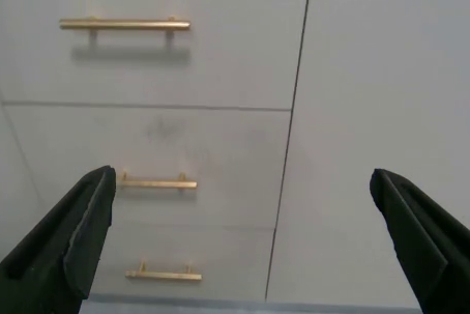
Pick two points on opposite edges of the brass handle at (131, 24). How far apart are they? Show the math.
Physical span ≈ 14.8 cm
Edge pixels: (59, 24), (189, 24)
Apparent span = 189 - 59 = 130 px
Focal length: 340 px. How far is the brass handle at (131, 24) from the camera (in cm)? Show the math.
Depth = focal length * physical span / apparent span = 340 * 14.8 / 130 = 38.7 cm
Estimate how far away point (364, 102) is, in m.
0.457
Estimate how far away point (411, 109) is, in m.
0.464
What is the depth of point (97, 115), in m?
0.476
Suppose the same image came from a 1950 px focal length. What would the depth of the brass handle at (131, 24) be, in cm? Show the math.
Depth = focal length * physical span / apparent span = 1950 * 14.8 / 130 = 222.0 cm
